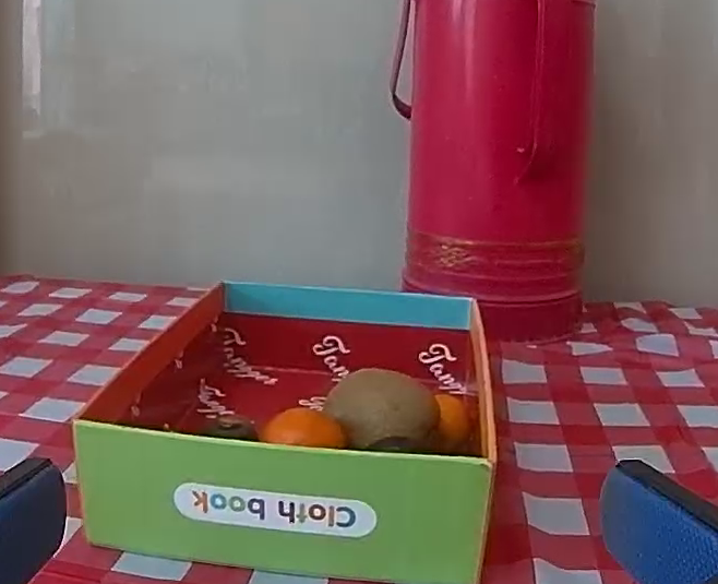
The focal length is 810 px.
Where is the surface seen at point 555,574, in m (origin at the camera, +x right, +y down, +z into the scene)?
(0.080, 0.115, 0.311)

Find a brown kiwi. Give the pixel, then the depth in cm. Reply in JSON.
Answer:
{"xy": [384, 408], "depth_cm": 37.2}

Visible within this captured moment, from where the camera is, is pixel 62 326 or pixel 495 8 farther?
pixel 62 326

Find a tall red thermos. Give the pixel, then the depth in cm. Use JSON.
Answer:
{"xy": [495, 106], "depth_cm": 56.2}

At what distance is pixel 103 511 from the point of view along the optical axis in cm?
30.8

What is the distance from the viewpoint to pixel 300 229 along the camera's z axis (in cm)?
75.8

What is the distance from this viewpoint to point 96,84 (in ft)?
2.45

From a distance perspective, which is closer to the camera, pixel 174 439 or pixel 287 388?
pixel 174 439

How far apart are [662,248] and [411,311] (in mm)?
332

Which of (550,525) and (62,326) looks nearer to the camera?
(550,525)

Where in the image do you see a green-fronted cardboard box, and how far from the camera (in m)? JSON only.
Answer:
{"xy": [280, 515], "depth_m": 0.298}

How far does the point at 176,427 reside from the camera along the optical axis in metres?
0.43

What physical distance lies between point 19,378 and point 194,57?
37.2 cm

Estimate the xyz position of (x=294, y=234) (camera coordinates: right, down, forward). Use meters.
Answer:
(-0.061, -0.054, 0.759)

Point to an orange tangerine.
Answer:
(302, 428)

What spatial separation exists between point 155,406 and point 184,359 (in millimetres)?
52

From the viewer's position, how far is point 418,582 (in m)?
0.30

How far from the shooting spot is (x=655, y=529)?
11.9 centimetres

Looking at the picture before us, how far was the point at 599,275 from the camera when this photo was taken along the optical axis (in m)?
0.74

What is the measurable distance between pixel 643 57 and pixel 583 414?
37.6cm

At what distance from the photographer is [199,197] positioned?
0.76 metres
